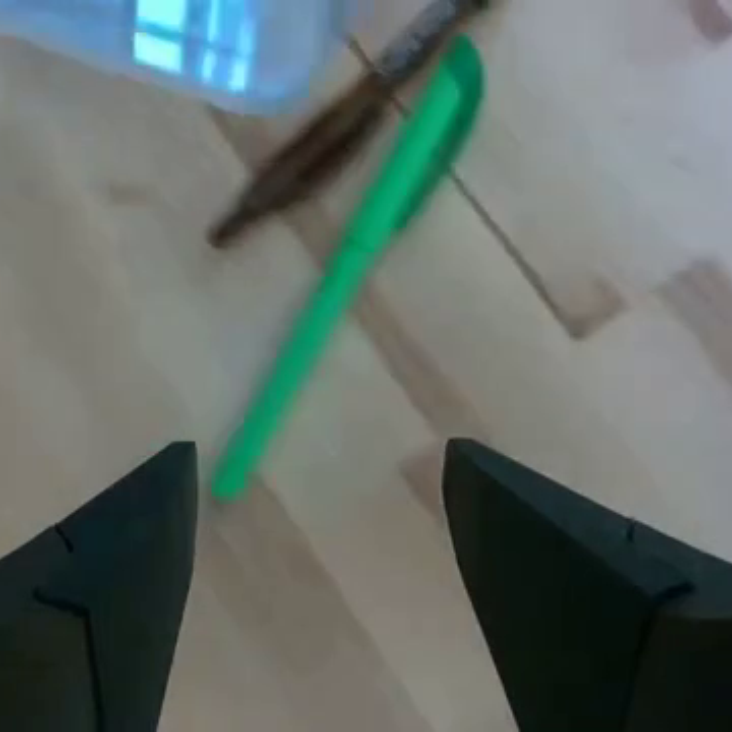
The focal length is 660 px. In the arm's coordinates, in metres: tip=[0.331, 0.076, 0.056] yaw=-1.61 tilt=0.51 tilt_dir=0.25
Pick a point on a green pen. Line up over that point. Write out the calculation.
Green pen: at (436, 129)
Going straight down, the gripper lands at: (355, 468)
Error right in the picture ≈ 0.023 m
Error up in the picture ≈ 0.088 m
Picture right, in the arm's axes = (cos(yaw), sin(yaw)) = (cos(-1.61), sin(-1.61)) = (-0.039, -0.999)
Picture up, in the arm's axes = (-sin(yaw), cos(yaw)) = (0.999, -0.039)
Move = error right · picture right + error up · picture up = 0.023 · (-0.039, -0.999) + 0.088 · (0.999, -0.039) = (0.087, -0.026) m
New position = tip + move = (0.331, 0.076) + (0.087, -0.026) = (0.418, 0.050) m
Distance to move = √(0.087² + (-0.026)²) = 0.091 m
Lined up to begin with (within 0.02 m)? 0.091 ≥ 0.02, so no
